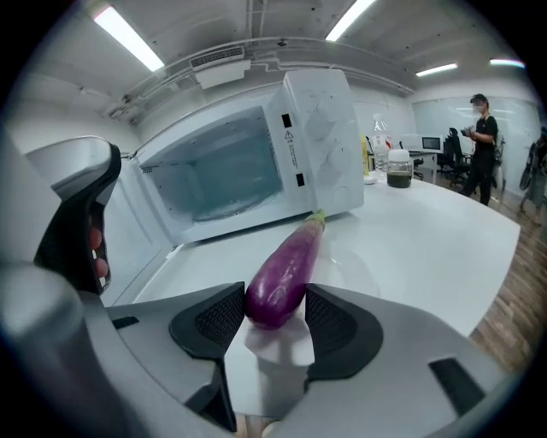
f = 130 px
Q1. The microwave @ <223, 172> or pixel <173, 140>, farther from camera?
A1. microwave @ <223, 172>

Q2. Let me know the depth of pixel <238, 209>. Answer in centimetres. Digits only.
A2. 30

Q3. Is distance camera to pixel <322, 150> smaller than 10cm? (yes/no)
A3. No

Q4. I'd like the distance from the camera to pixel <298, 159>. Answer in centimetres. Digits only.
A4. 20

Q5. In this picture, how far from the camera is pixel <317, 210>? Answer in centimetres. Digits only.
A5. 22

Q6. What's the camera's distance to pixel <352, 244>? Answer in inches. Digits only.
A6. 6

